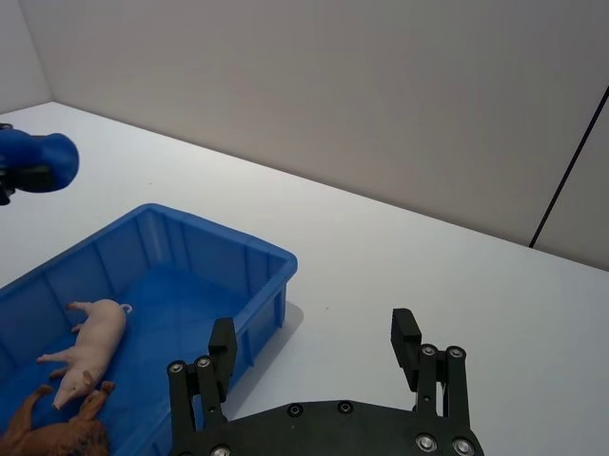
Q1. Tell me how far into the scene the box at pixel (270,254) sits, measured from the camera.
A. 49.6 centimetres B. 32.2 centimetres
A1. B

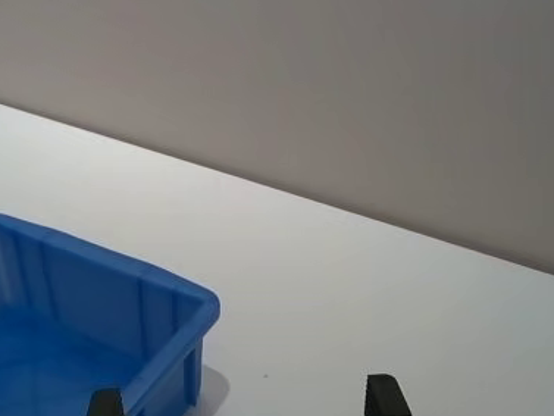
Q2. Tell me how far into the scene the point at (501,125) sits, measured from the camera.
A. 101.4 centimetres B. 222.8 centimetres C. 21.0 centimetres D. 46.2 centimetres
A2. D

